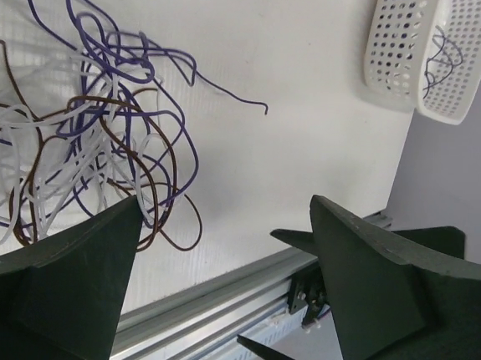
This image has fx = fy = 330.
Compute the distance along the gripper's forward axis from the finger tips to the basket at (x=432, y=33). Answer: 26.1 cm
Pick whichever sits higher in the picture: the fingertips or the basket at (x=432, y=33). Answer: The basket at (x=432, y=33)
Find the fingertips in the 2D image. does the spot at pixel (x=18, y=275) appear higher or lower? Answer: Lower
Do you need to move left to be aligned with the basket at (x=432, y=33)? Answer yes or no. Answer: No
